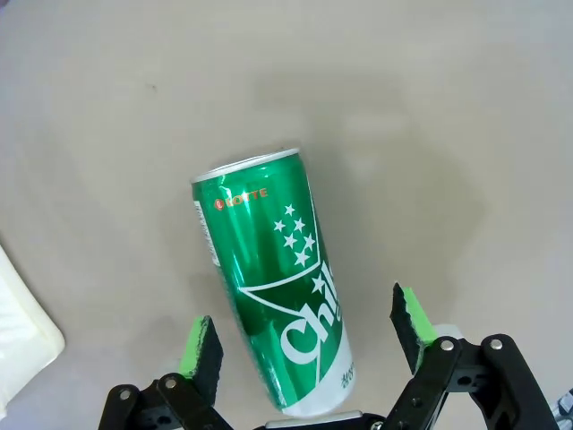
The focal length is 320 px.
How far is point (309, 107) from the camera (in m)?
0.16
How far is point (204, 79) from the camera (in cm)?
15.9
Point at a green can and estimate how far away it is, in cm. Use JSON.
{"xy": [269, 288], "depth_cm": 12.6}
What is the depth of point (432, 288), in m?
0.18
